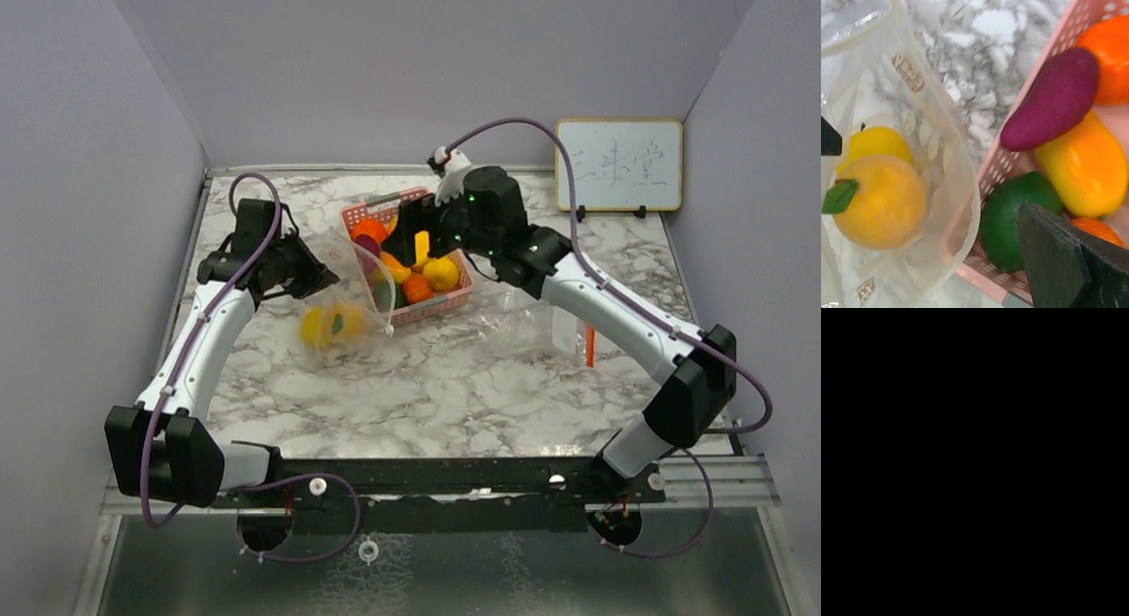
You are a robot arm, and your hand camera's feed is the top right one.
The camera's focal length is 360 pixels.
<question>Check whether the yellow fruit at x=875, y=142 sits less than 12 centimetres away from the jaw tips.</question>
<answer>No.</answer>
<question>In this picture, the basket at x=1097, y=0 is left of the gripper or right?</question>
<answer>Right.</answer>
<question>Along the approach axis only, how far from the fingertips to the basket at x=1097, y=0? Round it. Spell it out.</question>
<answer>Twenty-five centimetres.</answer>
<question>fingertips—the green leaf at x=841, y=196 distance? Round it. Spell it out.</question>
<answer>Thirteen centimetres.</answer>
